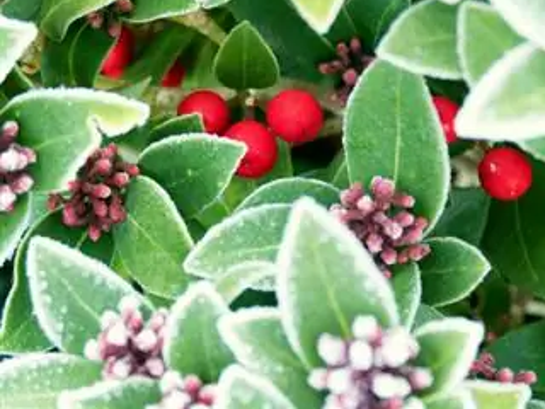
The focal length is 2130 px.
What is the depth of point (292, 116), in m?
0.531
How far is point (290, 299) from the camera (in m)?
0.437
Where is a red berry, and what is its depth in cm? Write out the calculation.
Location: (254, 149)
Endpoints: (246, 121), (263, 174)
Apparent size = √((263 − 246)² + (174 − 121)²) = 56 px
True size ≈ 1.4 cm
Distance = focal length × true size ÷ apparent size = 2130 × 1.4 ÷ 56 = 53.2 cm
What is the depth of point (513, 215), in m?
0.555
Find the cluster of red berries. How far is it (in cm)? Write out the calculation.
Location: (254, 133)
Endpoints: (177, 113), (321, 128)
Apparent size = √((321 − 177)² + (128 − 113)²) = 145 px
True size ≈ 3.6 cm
Distance = focal length × true size ÷ apparent size = 2130 × 3.6 ÷ 145 = 52.9 cm
